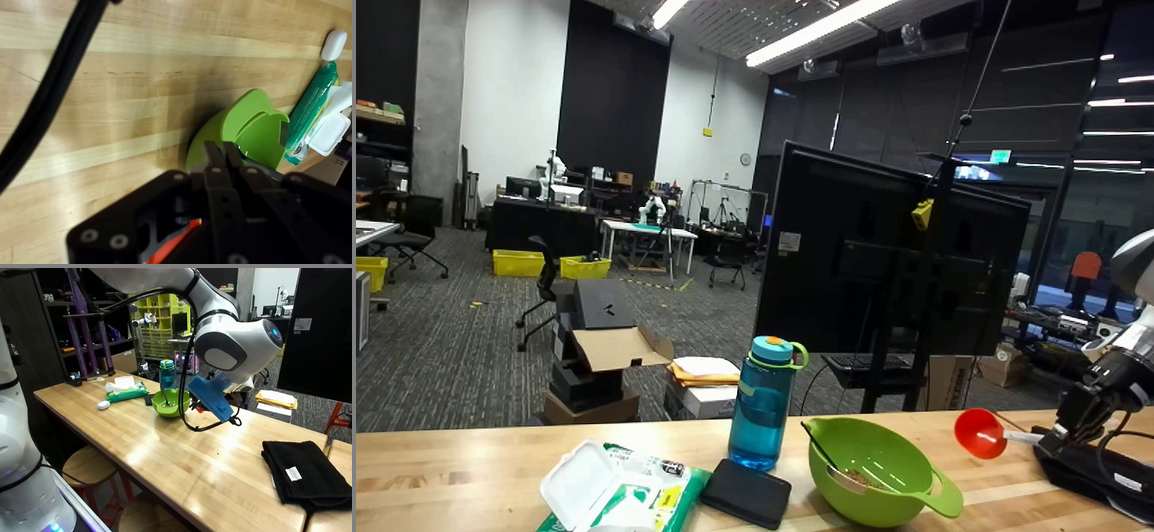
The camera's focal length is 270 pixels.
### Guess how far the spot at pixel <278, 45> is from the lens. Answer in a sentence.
The spot at pixel <278, 45> sits about 18.0 inches away.

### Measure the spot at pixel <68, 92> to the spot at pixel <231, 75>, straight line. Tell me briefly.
Somewhere around 9.7 inches.

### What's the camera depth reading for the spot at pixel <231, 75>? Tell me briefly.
Maybe 16.0 inches.

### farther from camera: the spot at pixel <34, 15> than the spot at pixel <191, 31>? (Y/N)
N

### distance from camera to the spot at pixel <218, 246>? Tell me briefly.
Around 2.9 inches.

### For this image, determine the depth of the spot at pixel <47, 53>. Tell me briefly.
Looks like 8.7 inches.

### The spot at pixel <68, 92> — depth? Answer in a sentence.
It's 9.8 inches away.

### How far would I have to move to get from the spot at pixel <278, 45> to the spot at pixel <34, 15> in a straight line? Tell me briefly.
Around 15.1 inches.

